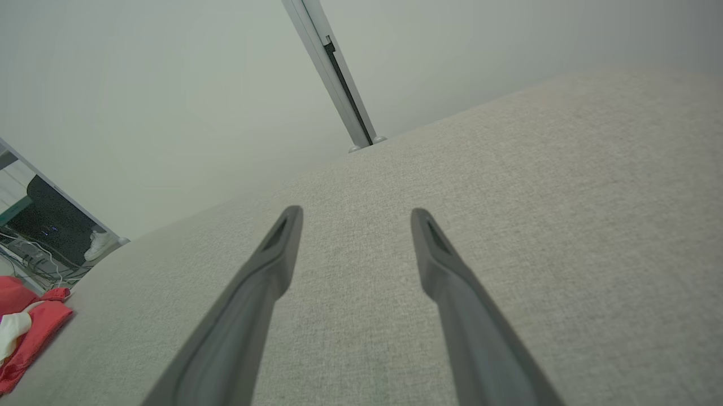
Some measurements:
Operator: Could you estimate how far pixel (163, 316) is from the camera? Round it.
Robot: That's 29 cm.
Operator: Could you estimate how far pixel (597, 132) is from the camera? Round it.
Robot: That's 24 cm.
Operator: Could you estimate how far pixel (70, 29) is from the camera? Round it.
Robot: That's 59 cm.
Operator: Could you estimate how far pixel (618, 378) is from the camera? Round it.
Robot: That's 12 cm.
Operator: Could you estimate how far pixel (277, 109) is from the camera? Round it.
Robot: That's 67 cm.
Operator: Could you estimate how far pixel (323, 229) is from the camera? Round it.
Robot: That's 29 cm.
